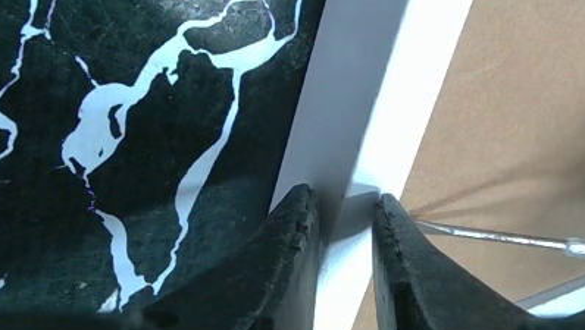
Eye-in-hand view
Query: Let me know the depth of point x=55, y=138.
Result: Looks like 12.6 centimeters.
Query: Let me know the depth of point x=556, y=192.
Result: Looks like 21.6 centimeters.
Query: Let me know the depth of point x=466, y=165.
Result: Looks like 17.7 centimeters.
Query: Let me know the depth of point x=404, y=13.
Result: Looks like 12.1 centimeters.
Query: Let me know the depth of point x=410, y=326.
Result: Looks like 7.2 centimeters.
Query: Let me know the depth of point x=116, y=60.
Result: Looks like 12.3 centimeters.
